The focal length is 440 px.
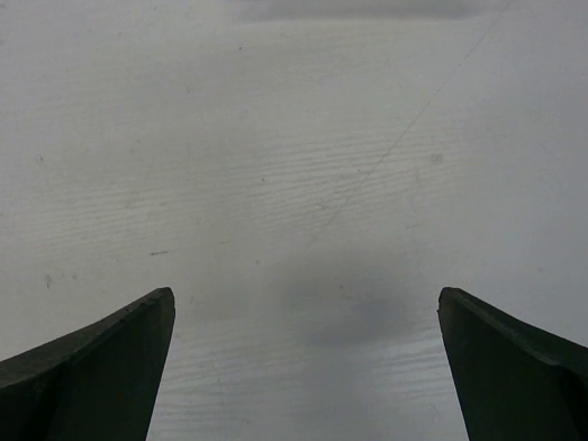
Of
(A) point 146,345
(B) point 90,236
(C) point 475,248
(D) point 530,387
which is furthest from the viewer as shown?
(B) point 90,236

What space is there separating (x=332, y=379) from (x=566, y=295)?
0.125 metres

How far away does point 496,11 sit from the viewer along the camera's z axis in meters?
0.220

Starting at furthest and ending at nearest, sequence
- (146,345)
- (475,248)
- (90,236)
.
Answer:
(90,236)
(475,248)
(146,345)

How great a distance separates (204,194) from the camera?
0.233 m

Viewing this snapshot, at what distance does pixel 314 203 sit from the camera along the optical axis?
227 mm

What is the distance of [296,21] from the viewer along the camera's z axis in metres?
0.230

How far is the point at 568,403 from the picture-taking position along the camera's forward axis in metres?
0.073

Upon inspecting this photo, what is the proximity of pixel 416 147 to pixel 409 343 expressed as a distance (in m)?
0.099

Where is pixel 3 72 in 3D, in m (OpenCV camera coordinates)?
(-0.157, -0.080, 0.247)

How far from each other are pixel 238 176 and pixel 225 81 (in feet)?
0.163

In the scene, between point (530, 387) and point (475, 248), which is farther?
point (475, 248)

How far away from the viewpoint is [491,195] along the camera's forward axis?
0.218 m

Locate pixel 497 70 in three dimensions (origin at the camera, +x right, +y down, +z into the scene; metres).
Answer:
(0.102, -0.075, 0.219)

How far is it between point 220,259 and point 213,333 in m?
0.039

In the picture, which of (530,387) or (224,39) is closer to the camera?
(530,387)

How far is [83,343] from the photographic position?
0.318ft

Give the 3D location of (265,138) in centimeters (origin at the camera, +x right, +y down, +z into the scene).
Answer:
(-1.4, -4.2, 23.0)

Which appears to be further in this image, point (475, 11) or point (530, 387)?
point (475, 11)

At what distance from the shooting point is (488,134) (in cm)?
21.9

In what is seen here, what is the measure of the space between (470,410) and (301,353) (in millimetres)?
117

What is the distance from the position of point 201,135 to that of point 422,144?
0.371 ft

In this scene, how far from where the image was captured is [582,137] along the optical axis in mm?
214
